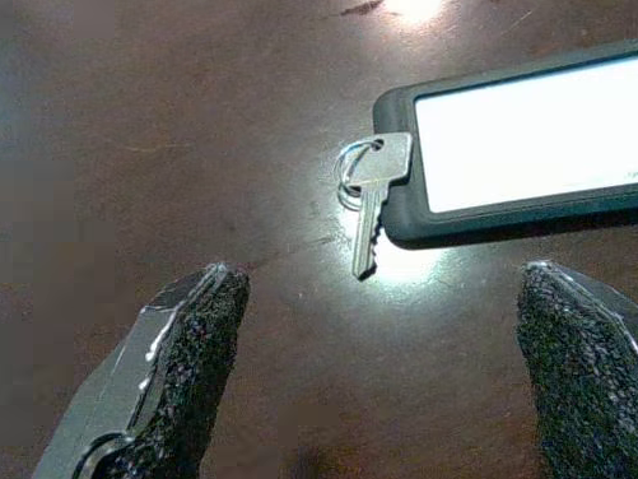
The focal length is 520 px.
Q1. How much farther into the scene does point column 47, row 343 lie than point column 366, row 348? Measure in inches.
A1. I'd say 1.5in.

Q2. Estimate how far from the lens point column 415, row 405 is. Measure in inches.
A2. The camera is 6.3in from point column 415, row 405.

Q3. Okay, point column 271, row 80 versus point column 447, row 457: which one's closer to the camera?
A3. It's point column 447, row 457.

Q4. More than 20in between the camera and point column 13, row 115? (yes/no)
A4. No.

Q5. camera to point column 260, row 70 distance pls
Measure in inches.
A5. Roughly 9.8in.

